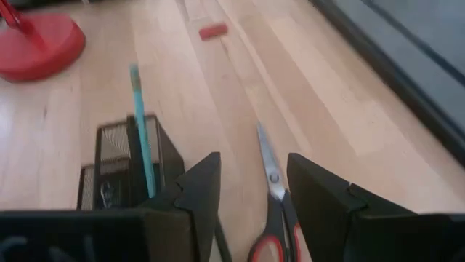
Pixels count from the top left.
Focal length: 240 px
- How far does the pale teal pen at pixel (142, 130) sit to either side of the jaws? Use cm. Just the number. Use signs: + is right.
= -8.4
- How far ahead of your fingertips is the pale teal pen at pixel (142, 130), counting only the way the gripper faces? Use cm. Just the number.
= 8.7
